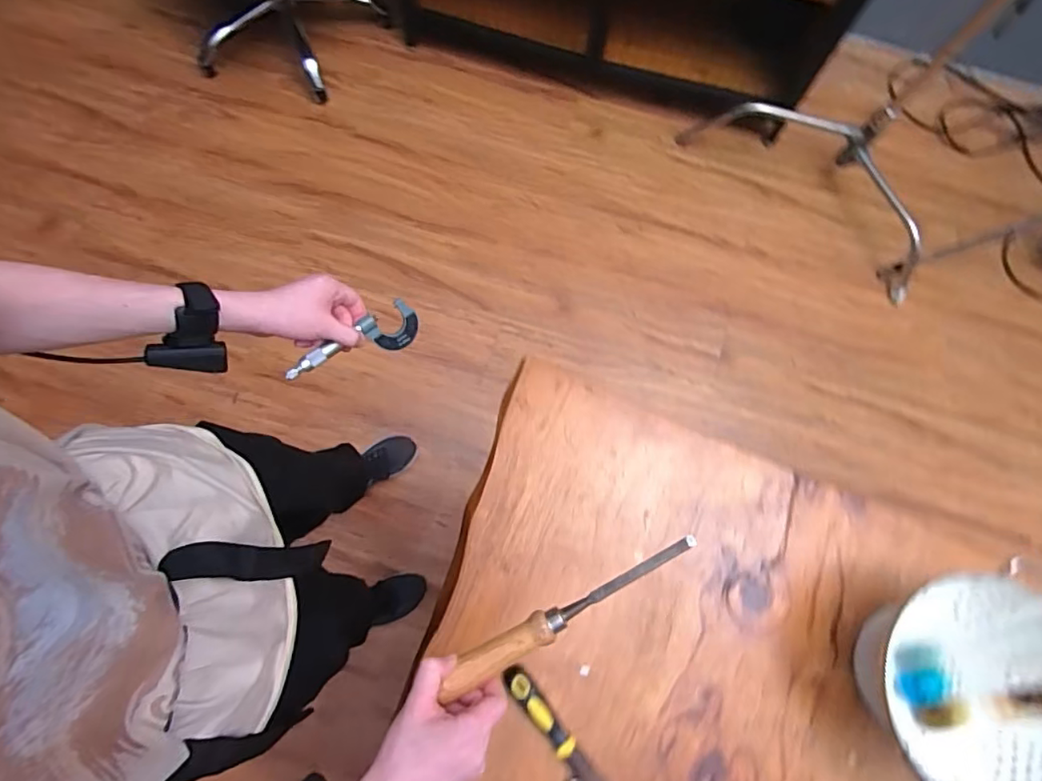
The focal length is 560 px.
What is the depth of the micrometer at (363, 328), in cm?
62.3
